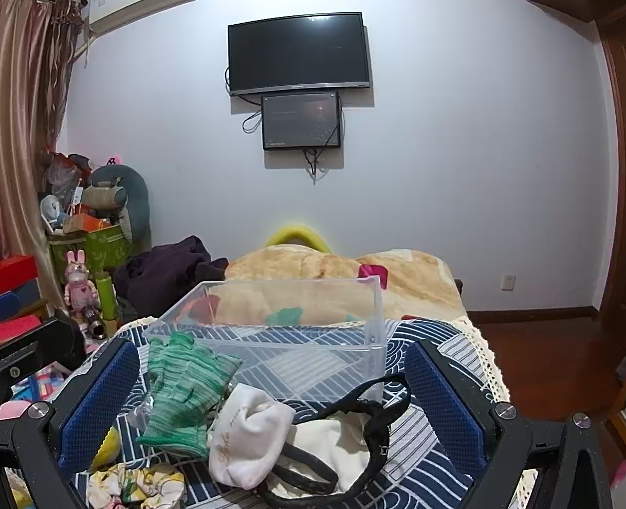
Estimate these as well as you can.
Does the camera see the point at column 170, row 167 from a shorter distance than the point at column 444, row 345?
No.

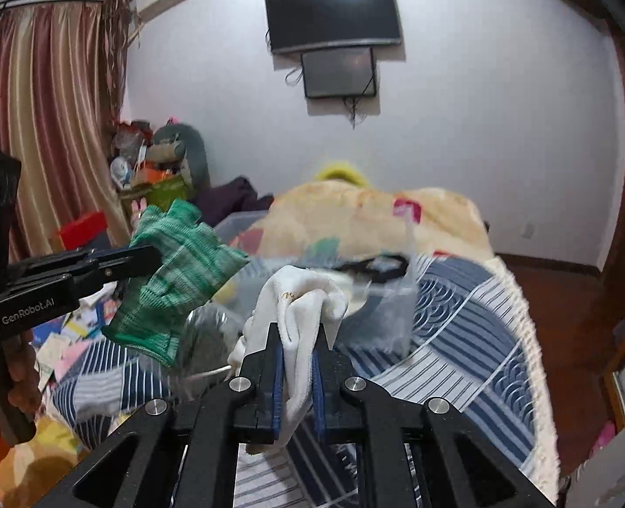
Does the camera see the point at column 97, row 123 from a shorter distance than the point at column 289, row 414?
No.

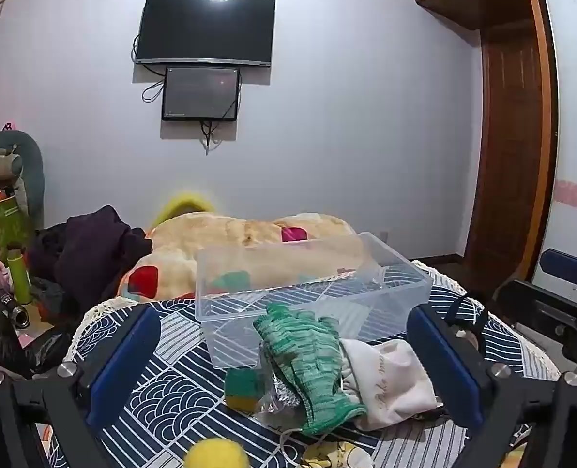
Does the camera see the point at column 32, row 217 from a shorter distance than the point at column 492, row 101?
Yes.

